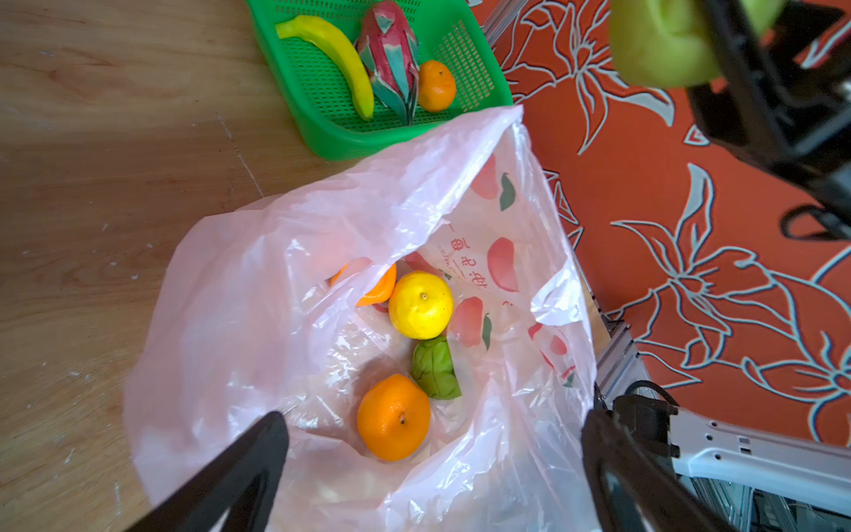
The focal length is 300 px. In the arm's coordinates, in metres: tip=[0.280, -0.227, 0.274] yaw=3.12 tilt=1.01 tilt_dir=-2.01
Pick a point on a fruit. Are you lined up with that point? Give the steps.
Fruit: pixel (394, 411)
Spot straight below the gripper: (287, 409)
Gap right in the picture: about 0.092 m
Gap up in the picture: about -0.002 m
Picture right, in the arm's axes = (cos(yaw), sin(yaw)) = (cos(3.12), sin(3.12)) = (-1.000, 0.022)
Picture up, in the arm's axes = (-sin(yaw), cos(yaw)) = (-0.022, -1.000)
Move = gap right * picture right + gap up * picture up = 0.092 * (-1.000, 0.022) + (-0.002) * (-0.022, -1.000) = (-0.092, 0.004) m
New position = tip + move = (0.280, -0.227) + (-0.092, 0.004) = (0.188, -0.223) m
Length of the move = sqrt((-0.092)^2 + 0.004^2) = 0.092 m
Lined up (within 0.02 m)? 0.092 >= 0.02, so no
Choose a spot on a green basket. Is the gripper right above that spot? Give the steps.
Green basket: pixel (338, 135)
Spot straight below the gripper: (287, 409)
Gap right in the picture: about -0.011 m (as if seen from straight overhead; perspective puts the point's pixel right of the landing spot)
Gap up in the picture: about 0.238 m
Picture right, in the arm's axes = (cos(yaw), sin(yaw)) = (cos(3.12), sin(3.12)) = (-1.000, 0.022)
Picture up, in the arm's axes = (-sin(yaw), cos(yaw)) = (-0.022, -1.000)
Move = gap right * picture right + gap up * picture up = -0.011 * (-1.000, 0.022) + 0.238 * (-0.022, -1.000) = (0.006, -0.238) m
New position = tip + move = (0.280, -0.227) + (0.006, -0.238) = (0.286, -0.465) m
Length of the move = sqrt(0.006^2 + (-0.238)^2) = 0.238 m
Lined up (within 0.02 m)? 0.238 >= 0.02, so no
